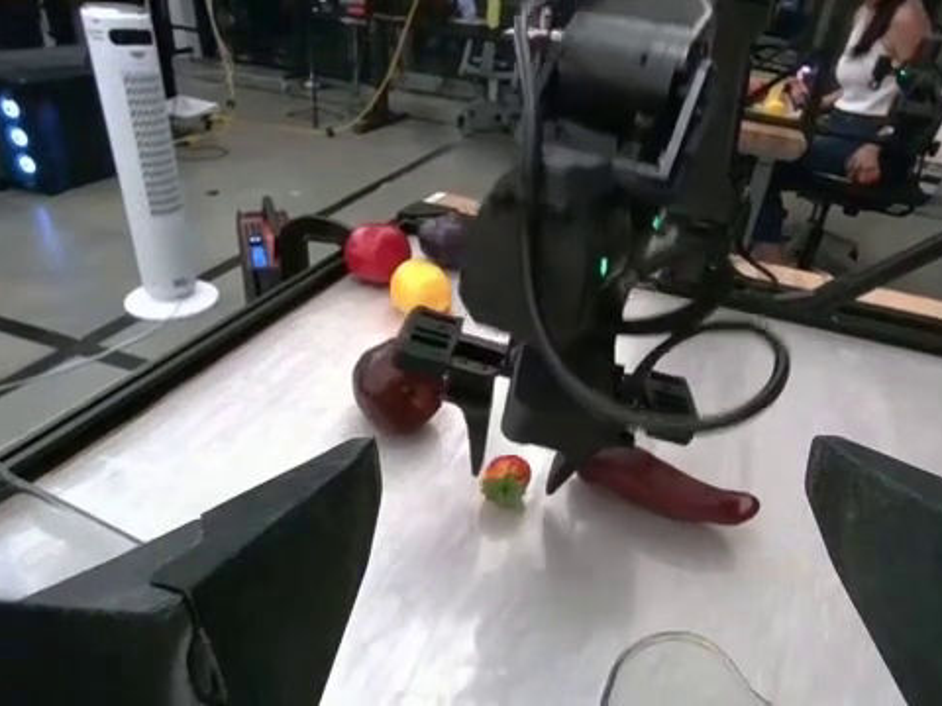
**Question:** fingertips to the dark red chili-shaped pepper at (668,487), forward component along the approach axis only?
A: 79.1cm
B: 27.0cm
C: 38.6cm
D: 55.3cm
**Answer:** B

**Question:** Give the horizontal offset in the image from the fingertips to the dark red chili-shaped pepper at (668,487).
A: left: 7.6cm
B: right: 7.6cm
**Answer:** B

